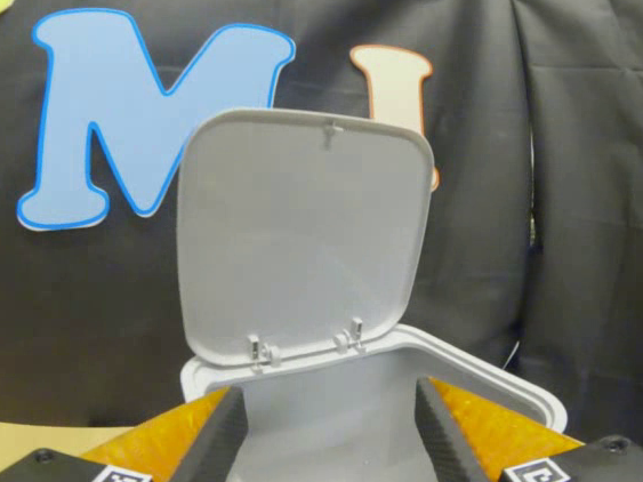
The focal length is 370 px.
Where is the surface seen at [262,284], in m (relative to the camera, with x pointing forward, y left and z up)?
(0.302, 0.050, -0.042)

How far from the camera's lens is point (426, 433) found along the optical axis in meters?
0.120

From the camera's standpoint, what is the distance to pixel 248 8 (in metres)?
0.519

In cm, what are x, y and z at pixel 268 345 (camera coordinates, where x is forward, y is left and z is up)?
(32.3, 4.8, -11.0)

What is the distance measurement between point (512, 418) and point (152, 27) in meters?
0.666

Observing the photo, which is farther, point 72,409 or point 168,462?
point 72,409

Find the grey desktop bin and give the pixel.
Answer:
(370,447)

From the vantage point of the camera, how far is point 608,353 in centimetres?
64.6

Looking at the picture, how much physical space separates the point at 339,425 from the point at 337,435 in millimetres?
20

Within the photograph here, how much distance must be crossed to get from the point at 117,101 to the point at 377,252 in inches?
17.48

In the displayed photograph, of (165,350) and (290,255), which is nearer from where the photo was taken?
(290,255)

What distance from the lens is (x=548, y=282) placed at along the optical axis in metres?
0.786

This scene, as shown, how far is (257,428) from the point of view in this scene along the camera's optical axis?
320mm

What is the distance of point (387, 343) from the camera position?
1.197 ft

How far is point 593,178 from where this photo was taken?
2.328 feet

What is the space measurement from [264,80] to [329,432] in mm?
602

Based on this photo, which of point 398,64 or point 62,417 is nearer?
point 62,417

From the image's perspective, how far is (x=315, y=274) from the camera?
0.328 meters
